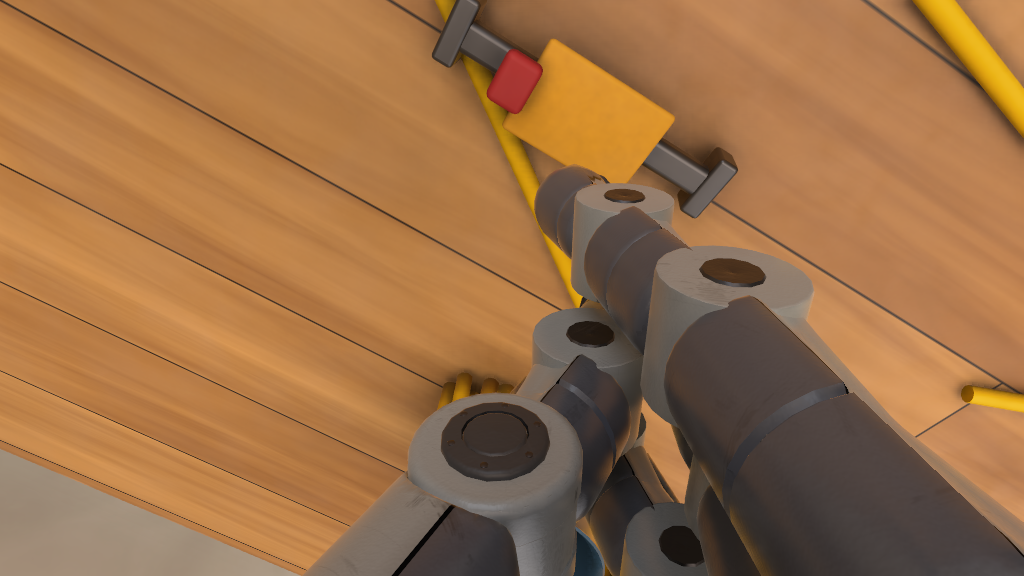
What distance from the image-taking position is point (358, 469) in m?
0.453

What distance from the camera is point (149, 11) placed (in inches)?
10.86

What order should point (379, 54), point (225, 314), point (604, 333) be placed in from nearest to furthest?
point (604, 333), point (379, 54), point (225, 314)

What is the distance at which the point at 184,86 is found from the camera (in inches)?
11.60

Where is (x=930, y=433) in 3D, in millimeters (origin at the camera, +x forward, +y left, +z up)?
(350, -252, -88)

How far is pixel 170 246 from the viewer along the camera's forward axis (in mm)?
355

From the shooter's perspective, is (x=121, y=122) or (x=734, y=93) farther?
(x=121, y=122)

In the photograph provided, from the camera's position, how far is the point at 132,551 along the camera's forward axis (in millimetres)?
1857

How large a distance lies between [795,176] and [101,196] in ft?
1.249

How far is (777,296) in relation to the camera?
0.271 feet

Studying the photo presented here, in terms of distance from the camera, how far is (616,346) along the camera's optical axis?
0.408ft

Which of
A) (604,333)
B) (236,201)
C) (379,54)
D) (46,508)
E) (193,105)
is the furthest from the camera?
(46,508)

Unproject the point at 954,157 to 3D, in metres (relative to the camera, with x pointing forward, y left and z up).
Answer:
(0.260, -0.198, 0.058)

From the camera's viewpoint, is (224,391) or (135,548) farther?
(135,548)

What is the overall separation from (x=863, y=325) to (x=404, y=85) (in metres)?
0.271

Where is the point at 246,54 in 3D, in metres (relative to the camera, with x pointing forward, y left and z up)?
(0.281, 0.128, 0.113)

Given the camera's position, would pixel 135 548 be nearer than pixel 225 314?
No

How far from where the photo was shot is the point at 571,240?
133 millimetres

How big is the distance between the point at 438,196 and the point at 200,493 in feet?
1.242

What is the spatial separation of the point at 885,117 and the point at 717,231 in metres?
0.086

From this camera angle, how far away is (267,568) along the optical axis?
2016 millimetres

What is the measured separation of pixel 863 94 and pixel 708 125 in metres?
0.064

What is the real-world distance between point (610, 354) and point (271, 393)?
35.9 cm
